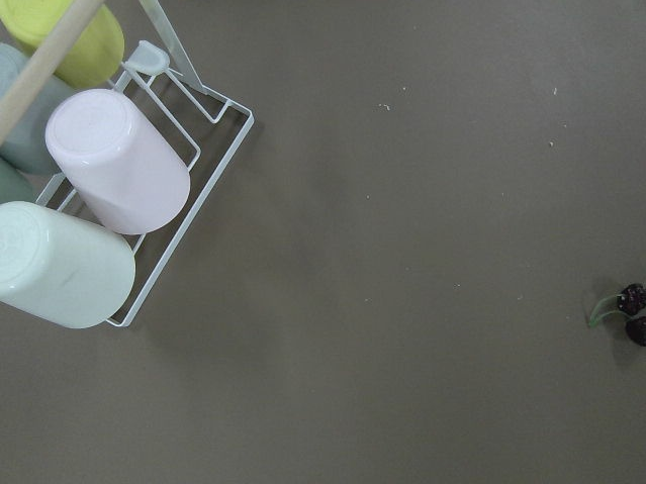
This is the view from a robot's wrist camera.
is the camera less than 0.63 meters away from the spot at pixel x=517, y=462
Yes.

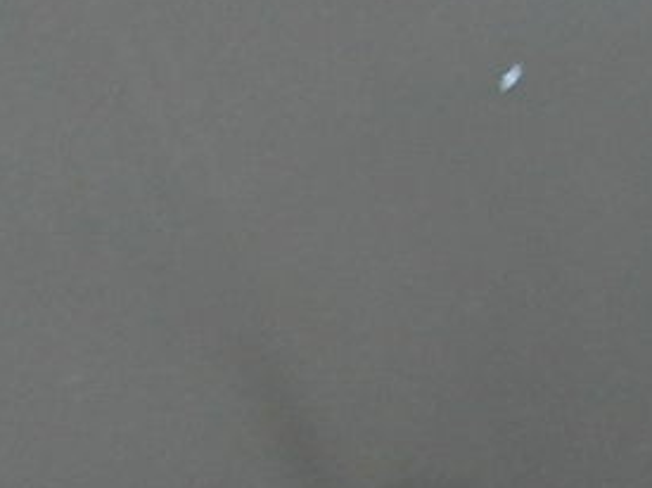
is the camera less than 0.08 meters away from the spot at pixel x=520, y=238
No.

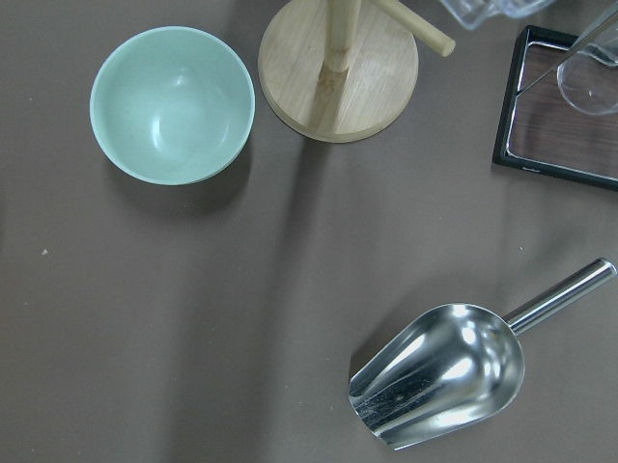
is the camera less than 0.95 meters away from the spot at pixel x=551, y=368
Yes.

